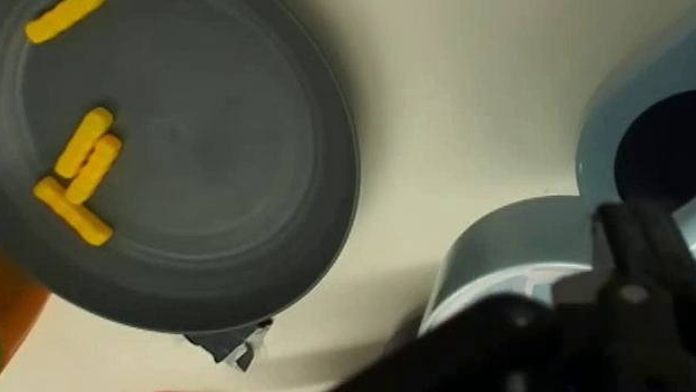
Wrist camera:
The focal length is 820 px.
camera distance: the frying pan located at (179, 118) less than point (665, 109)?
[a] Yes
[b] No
b

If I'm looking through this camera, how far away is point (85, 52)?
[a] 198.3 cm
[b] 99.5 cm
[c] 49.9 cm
c

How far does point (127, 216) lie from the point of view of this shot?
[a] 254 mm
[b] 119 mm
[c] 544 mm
c

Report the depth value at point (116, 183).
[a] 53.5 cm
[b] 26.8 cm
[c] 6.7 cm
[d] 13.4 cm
a

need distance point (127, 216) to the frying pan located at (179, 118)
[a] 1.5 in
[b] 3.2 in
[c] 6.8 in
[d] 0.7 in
b

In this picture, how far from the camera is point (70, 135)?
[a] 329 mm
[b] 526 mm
b

